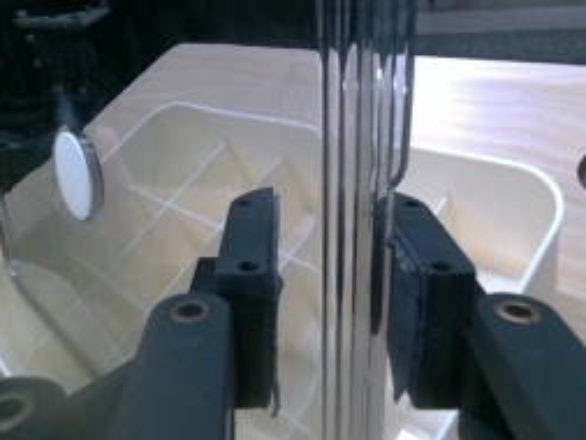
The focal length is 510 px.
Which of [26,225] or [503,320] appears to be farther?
[26,225]

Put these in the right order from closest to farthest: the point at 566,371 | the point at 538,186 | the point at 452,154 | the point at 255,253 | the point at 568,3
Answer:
1. the point at 566,371
2. the point at 255,253
3. the point at 538,186
4. the point at 452,154
5. the point at 568,3

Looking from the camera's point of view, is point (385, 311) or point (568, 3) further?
point (568, 3)

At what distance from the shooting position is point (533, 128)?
12.56 inches

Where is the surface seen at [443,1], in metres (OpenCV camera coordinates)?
(0.513, -0.747, 1.698)

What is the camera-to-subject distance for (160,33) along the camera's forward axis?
0.18m

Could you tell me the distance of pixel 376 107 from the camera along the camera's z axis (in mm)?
73

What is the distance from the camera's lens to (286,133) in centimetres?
14.5

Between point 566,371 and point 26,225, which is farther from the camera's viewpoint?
point 26,225

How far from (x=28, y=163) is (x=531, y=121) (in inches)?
12.15

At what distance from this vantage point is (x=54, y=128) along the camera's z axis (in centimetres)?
26.1

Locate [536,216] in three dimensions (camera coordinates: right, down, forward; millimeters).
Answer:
(102, -2, 214)

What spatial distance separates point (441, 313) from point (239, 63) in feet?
0.37

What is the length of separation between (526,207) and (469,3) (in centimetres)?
164.5

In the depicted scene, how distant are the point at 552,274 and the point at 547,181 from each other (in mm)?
36

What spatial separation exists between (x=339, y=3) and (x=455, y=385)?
60 millimetres

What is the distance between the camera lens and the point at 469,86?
0.37 meters

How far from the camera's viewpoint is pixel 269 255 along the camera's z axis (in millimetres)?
82

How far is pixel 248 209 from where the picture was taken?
0.333 feet

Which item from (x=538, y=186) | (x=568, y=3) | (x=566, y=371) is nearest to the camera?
(x=566, y=371)

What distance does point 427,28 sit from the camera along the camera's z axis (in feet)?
5.35

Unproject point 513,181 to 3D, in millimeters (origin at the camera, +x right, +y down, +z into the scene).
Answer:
(92, -16, 212)

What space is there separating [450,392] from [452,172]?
166mm
